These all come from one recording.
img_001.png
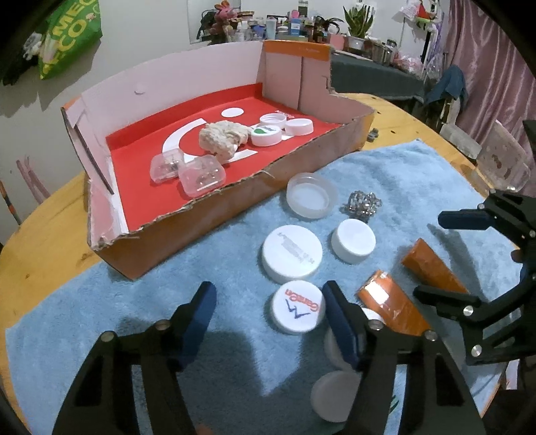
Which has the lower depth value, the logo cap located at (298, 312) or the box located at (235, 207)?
Pretty sure it's the logo cap.
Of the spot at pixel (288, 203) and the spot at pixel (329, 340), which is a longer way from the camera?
It would be the spot at pixel (288, 203).
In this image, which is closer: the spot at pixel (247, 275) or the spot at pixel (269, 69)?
The spot at pixel (247, 275) is nearer.
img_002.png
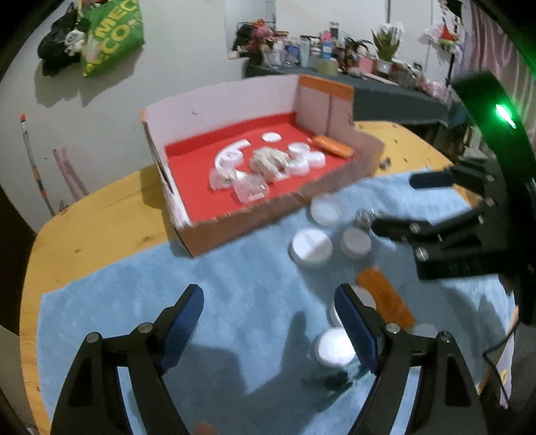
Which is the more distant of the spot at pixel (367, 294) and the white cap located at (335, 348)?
The spot at pixel (367, 294) lies farther out.
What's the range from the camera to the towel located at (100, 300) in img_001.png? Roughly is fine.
108 mm from the camera.
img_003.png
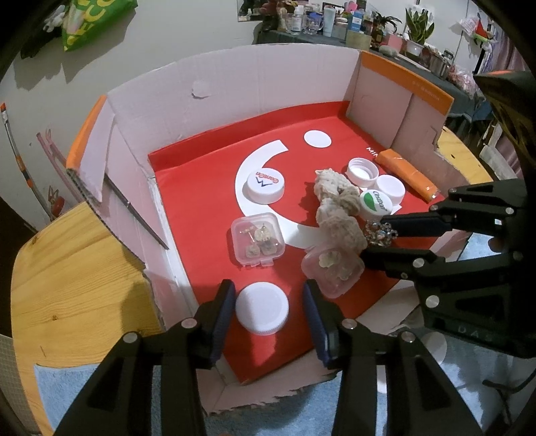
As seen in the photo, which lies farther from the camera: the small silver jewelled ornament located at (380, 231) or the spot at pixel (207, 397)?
Looks like the small silver jewelled ornament located at (380, 231).
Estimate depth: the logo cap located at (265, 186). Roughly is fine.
Roughly 158 mm.
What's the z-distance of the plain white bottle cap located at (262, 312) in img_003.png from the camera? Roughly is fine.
Depth: 110 mm.
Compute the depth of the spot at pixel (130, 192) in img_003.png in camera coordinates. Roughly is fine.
108 mm from the camera.
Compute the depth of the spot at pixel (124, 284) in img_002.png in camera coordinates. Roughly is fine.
170 mm.
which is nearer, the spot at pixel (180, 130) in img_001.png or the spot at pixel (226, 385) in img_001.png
It's the spot at pixel (226, 385) in img_001.png.
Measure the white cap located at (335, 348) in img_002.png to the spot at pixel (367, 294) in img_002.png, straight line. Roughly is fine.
They're about 53 mm apart.
